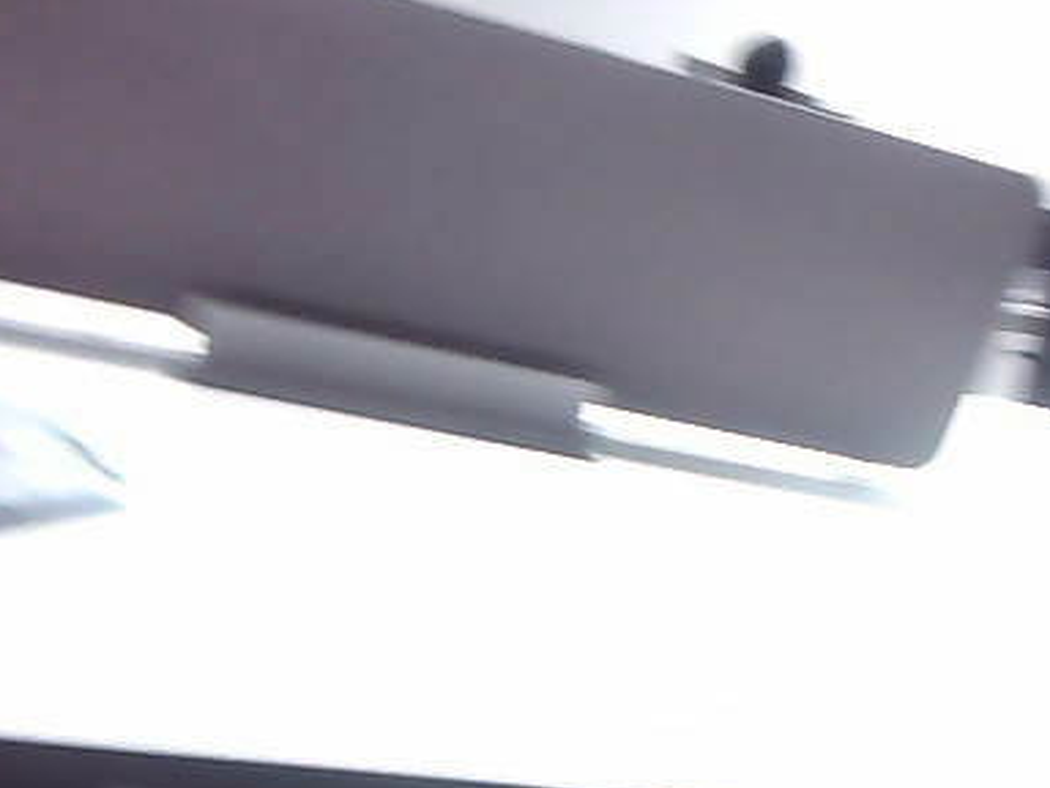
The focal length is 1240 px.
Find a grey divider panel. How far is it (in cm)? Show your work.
Position in the image: (463, 209)
Edge pixels: (356, 327), (423, 3)
Apparent size = √((423 − 356)² + (327 − 3)²) = 331 px
Physical size ≈ 28.3 cm
Depth = focal length × physical size ÷ apparent size = 1240 × 28.3 ÷ 331 = 106.0 cm
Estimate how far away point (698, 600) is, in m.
0.878
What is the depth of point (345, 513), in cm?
85.1
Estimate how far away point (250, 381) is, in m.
1.063
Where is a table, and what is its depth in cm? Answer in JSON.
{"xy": [600, 647], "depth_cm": 75.4}
